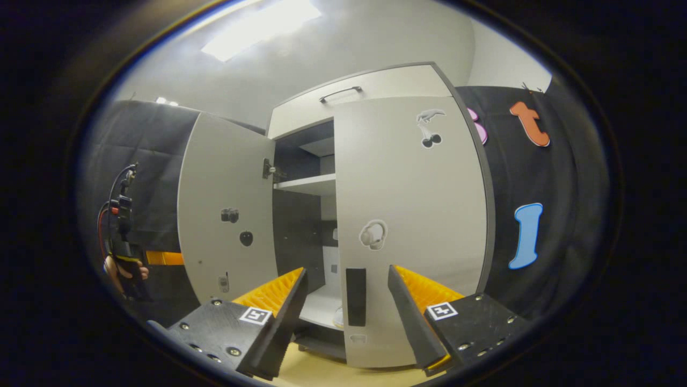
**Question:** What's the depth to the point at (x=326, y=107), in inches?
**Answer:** It's 15.4 in away.

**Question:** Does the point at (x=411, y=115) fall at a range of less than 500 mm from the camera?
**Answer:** Yes.

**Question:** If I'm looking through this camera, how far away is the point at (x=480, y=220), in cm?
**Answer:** About 21.7 cm from the camera.

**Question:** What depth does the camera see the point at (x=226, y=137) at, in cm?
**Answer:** Roughly 32.7 cm.

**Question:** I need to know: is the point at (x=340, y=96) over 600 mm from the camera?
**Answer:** No.

